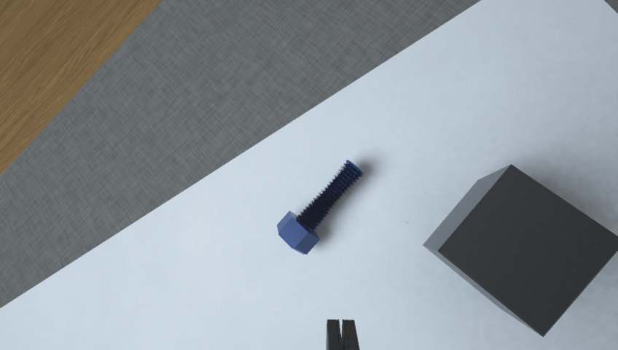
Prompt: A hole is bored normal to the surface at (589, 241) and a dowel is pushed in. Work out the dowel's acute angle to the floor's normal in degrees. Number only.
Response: 0

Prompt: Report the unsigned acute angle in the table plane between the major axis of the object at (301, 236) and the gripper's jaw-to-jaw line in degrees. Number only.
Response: 48

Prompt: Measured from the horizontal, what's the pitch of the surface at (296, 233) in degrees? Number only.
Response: 0

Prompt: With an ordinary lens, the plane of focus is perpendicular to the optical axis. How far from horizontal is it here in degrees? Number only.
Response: 15

